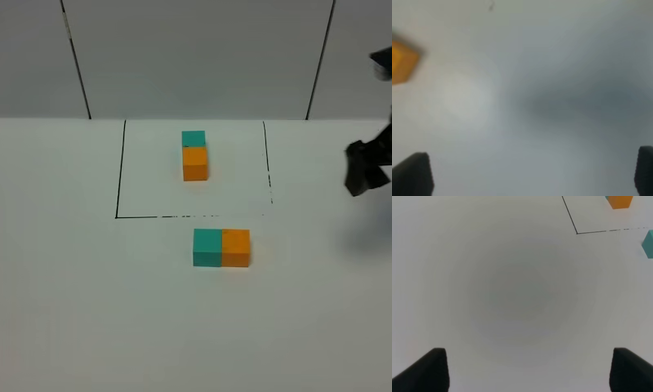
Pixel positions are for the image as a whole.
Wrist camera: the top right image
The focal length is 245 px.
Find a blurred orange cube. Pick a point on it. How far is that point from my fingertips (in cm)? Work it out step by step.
Where the fingertips would meet: pixel (531, 162), depth ≈ 12.0 cm
Blurred orange cube: pixel (402, 61), depth ≈ 25.4 cm
Forward = object depth - fingertip depth = 25.4 - 12.0 = 13.4 cm
Right of the fingertips ≈ -12.7 cm
Down from the fingertips ≈ -7.0 cm
Straight-line distance = √(forward² + right² + down²) = √(13.4² + (-12.7)² + (-7.0)²) = 19.7 cm
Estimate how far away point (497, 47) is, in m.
0.272
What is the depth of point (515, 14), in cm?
26.9
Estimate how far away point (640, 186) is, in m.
0.115
